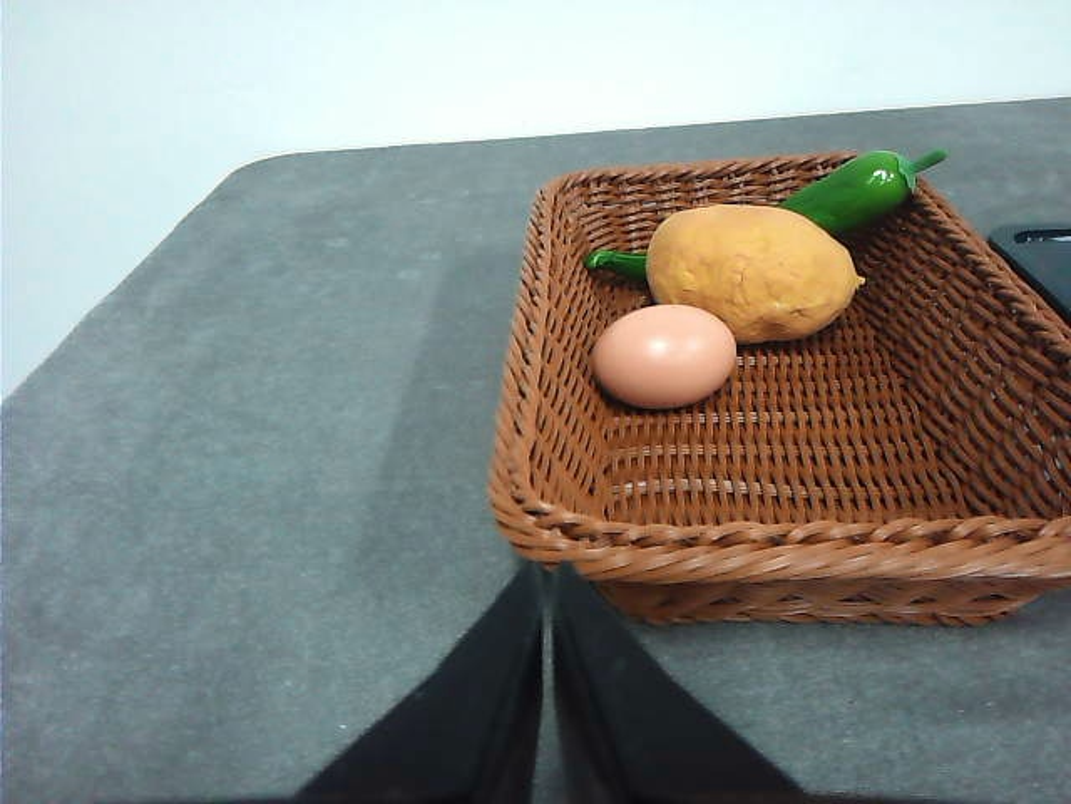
**False or true: from the camera, it is false that the pale egg at <663, 355> is right of the green pepper at <862, 186>?**
true

**Turn the photo upside down with a half-turn. Is the green pepper at <862, 186> then to the right or left of the pale egg at <663, 355>?**
left

**If the camera wanted to lean toward the wicker basket at <787, 561>, which way would it lean, left or right?**
right

**Which half of the photo should I crop off to keep the orange-yellow fruit at <752, 273>, left or right?**
left

